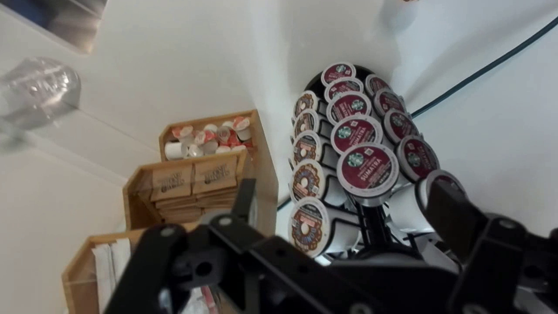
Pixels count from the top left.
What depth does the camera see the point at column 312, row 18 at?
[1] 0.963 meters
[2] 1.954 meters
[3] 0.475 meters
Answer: 3
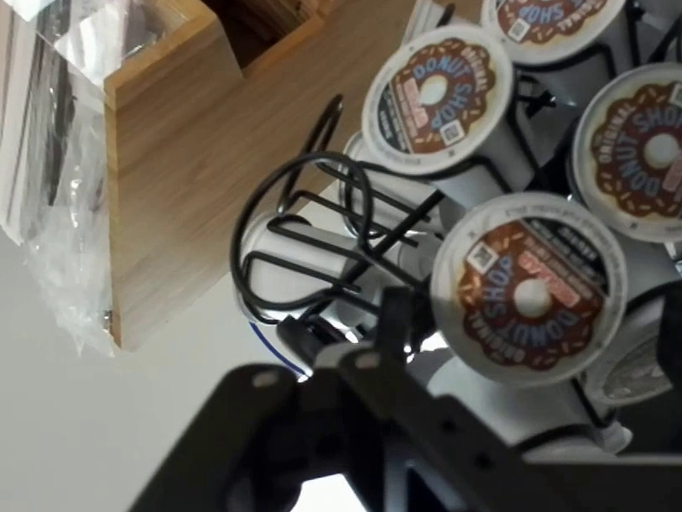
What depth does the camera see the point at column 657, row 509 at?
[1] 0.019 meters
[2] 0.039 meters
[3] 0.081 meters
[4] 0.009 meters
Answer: 3
